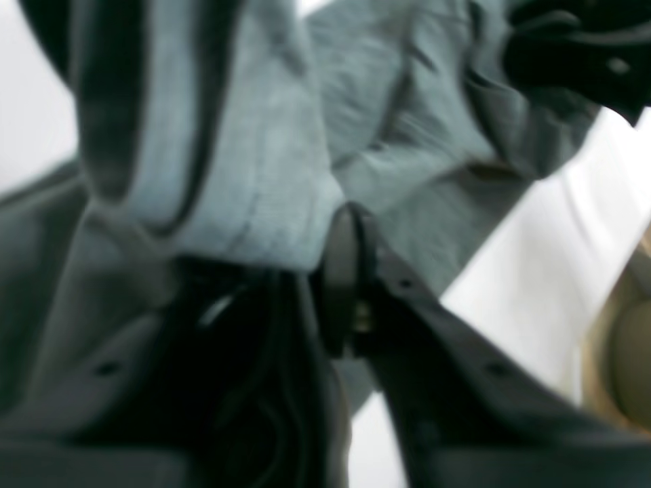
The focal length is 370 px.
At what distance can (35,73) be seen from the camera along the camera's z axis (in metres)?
0.125

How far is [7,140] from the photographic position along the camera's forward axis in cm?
12.1

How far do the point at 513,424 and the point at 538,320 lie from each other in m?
0.250

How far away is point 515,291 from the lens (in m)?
0.252

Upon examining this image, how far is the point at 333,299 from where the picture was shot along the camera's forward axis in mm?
88

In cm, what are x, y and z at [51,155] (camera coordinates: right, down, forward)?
(-9.8, -3.2, 12.6)

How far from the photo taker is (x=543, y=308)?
26.8 centimetres

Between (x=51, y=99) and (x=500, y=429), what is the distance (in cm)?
16.3

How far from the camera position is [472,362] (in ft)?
0.203

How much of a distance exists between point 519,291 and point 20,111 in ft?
0.926

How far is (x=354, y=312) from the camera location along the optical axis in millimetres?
90

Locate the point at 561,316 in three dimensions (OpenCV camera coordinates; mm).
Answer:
(173, 53, 278)

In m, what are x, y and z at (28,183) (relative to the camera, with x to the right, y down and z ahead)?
(-0.102, -0.021, 0.122)

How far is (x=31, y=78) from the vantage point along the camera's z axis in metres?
0.125

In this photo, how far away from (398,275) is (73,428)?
2.63 inches

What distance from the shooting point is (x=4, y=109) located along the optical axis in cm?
12.1
